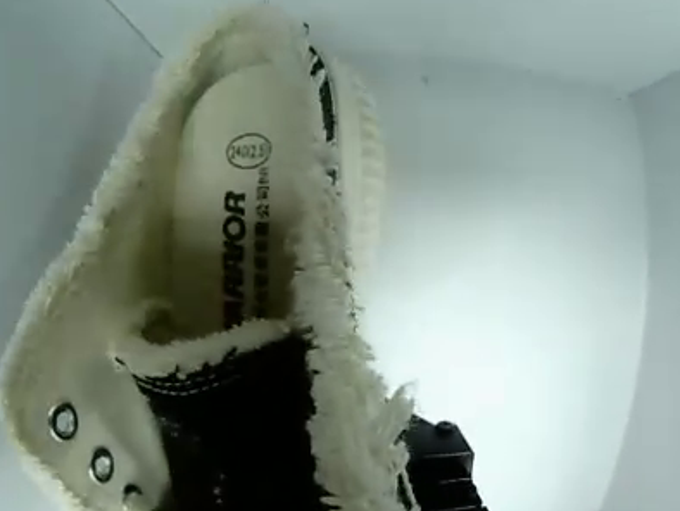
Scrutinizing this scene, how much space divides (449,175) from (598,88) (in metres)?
0.126

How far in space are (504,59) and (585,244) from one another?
111 millimetres

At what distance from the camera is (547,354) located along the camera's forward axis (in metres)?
0.173

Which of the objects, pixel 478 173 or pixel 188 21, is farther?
pixel 478 173

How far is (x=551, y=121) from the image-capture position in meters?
0.170

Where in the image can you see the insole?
[240, 227]

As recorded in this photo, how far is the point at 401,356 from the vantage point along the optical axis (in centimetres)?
17.1

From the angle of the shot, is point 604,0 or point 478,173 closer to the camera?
point 604,0

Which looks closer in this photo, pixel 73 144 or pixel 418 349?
pixel 73 144

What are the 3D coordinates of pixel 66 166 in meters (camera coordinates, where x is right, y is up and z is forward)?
(-0.097, 0.032, 0.100)

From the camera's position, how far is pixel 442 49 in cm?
15.8

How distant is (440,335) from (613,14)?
0.178 meters

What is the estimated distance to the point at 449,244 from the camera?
0.170 metres

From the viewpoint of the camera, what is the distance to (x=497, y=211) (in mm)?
170

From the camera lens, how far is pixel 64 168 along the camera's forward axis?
0.100 meters

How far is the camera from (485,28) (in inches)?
5.34

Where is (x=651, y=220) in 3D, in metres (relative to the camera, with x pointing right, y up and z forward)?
(0.204, 0.024, 0.174)

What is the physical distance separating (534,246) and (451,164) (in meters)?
0.061

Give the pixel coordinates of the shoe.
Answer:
[244,354]
